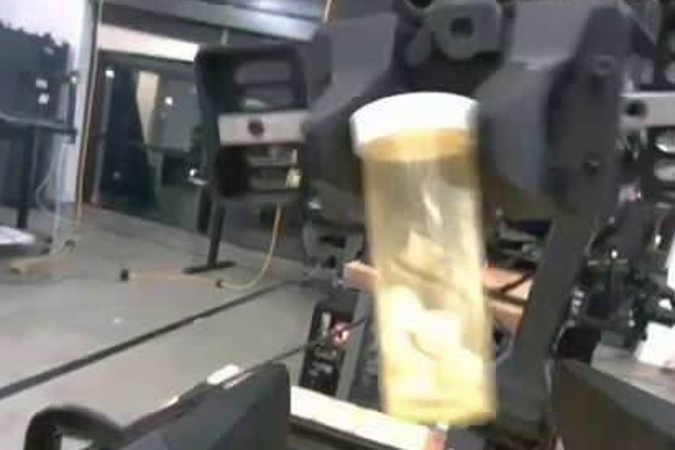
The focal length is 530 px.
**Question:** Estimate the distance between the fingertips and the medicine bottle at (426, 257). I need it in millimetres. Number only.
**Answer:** 27

